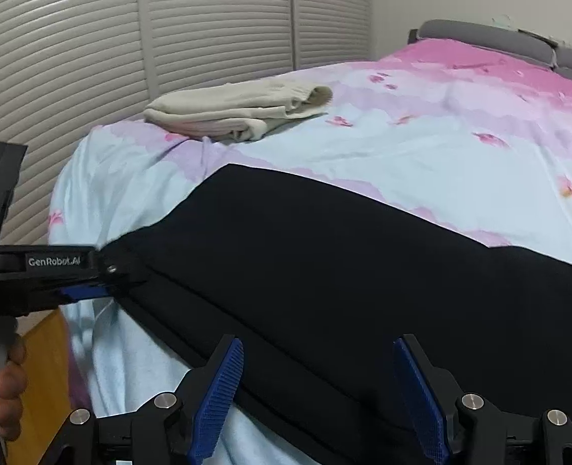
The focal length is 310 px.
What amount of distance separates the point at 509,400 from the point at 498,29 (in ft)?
7.159

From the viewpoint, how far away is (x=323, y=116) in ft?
1.699

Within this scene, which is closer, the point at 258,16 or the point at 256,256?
the point at 256,256

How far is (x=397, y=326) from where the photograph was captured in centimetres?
16.4

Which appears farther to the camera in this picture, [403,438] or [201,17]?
[201,17]

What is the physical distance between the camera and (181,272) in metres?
0.214

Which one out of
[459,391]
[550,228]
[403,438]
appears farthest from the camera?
[550,228]

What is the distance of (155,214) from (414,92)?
598mm

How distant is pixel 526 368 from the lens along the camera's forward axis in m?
0.124

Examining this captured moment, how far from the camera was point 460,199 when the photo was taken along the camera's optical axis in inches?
10.80

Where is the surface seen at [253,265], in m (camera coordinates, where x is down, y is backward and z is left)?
(0.023, -0.218, 0.023)

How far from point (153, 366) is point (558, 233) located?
358 mm

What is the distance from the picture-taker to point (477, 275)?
0.614 feet

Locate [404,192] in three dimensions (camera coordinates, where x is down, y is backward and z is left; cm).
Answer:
(-4.2, -29.7, -11.9)

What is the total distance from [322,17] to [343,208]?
193.3 centimetres

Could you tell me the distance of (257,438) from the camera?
119 millimetres

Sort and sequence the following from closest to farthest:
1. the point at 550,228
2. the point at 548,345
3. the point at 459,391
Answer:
the point at 459,391
the point at 548,345
the point at 550,228

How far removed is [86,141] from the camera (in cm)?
48.0

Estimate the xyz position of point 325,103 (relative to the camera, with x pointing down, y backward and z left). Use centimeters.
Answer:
(-23.2, -52.0, -6.6)

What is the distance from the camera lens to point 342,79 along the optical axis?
720 millimetres

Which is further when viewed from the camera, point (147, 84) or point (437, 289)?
point (147, 84)

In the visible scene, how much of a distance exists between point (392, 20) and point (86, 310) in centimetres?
257.8

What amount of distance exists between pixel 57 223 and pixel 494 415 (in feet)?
1.576
